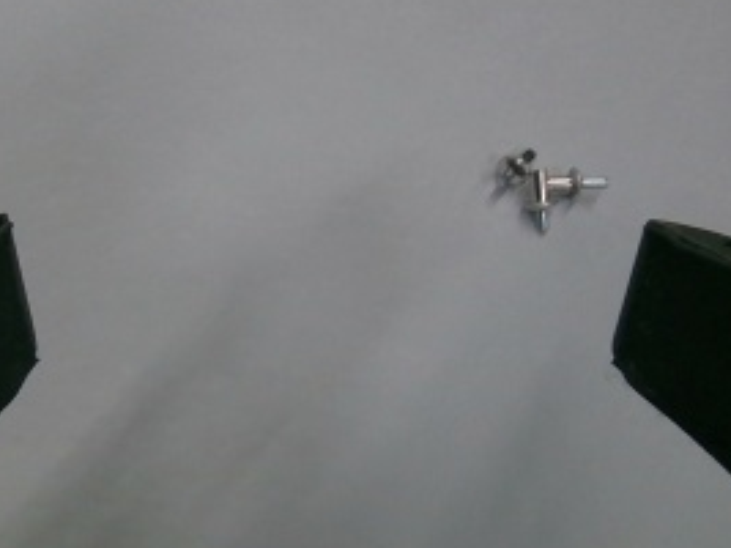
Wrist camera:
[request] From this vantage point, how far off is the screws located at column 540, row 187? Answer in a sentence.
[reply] From the lens, the screws located at column 540, row 187 are about 7.0 in away.
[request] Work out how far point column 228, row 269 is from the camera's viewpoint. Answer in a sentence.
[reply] The distance from the camera to point column 228, row 269 comes out to 6.0 in.
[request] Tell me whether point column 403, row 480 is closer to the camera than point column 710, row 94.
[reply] yes
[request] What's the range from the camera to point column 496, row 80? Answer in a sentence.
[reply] The distance between the lens and point column 496, row 80 is 7.4 in.
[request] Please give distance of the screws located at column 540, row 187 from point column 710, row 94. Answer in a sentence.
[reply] As the crow flies, the screws located at column 540, row 187 to point column 710, row 94 is 2.8 in.
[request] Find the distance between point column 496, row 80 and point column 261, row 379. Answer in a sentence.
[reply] A string stretched from point column 496, row 80 to point column 261, row 379 would measure 4.5 in.
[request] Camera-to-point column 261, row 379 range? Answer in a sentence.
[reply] From the viewpoint of this photo, point column 261, row 379 is 5.7 in away.
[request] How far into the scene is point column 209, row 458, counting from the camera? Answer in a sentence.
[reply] The camera sees point column 209, row 458 at a depth of 5.3 in.
